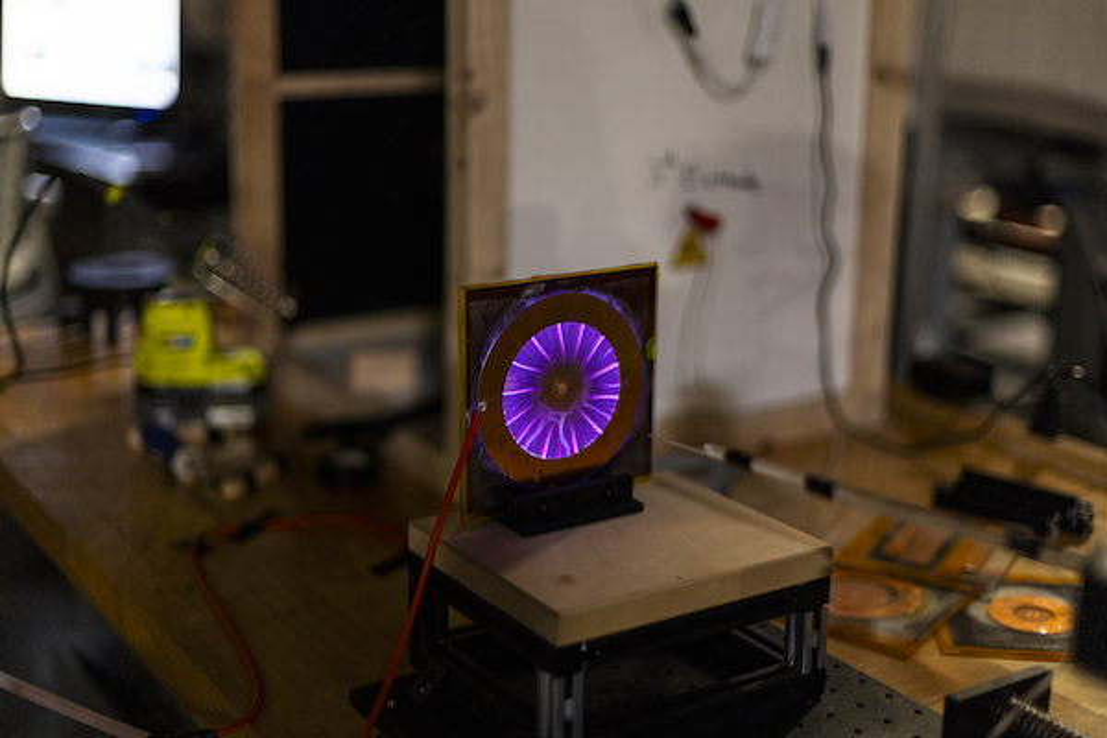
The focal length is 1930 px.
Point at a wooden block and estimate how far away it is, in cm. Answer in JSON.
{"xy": [630, 561], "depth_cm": 119.6}
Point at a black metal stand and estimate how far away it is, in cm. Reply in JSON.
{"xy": [571, 506], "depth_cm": 124.9}
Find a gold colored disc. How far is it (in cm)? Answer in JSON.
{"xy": [502, 364], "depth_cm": 121.0}
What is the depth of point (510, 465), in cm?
122.9
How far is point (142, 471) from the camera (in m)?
1.774
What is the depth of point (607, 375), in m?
1.259
